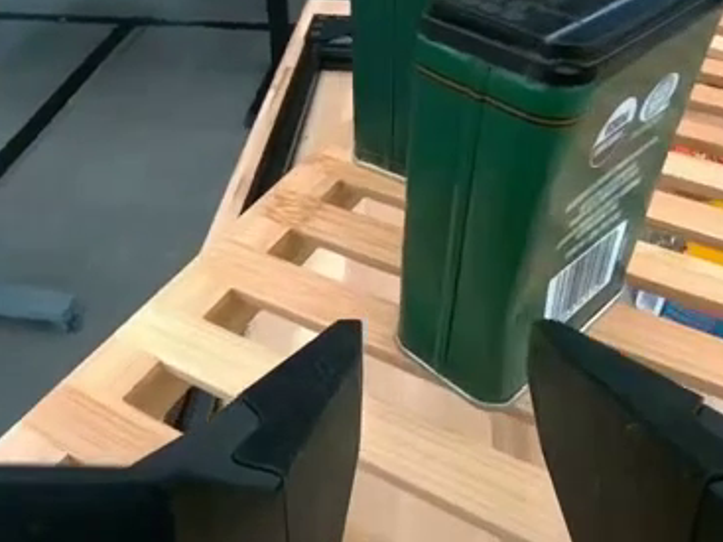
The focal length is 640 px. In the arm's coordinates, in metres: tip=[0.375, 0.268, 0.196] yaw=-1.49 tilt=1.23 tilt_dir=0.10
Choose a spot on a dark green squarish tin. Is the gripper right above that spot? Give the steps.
Dark green squarish tin: at (556, 160)
Going straight down, the gripper lands at: (429, 448)
Error right in the image ~ 0.020 m
Error up in the image ~ 0.014 m
Image right, in the arm's axes = (cos(yaw), sin(yaw)) = (cos(-1.49), sin(-1.49)) = (0.081, -0.997)
Image up, in the arm's axes = (-sin(yaw), cos(yaw)) = (0.997, 0.081)
Move = error right * image right + error up * image up = 0.020 * (0.081, -0.997) + 0.014 * (0.997, 0.081) = (0.016, -0.019) m
Goal = tip + move = (0.375, 0.268) + (0.016, -0.019) = (0.391, 0.249) m
Length of the move = sqrt(0.016**2 + (-0.019)**2) = 0.025 m
Lined up (within 0.02 m)? 0.025 >= 0.02, so no
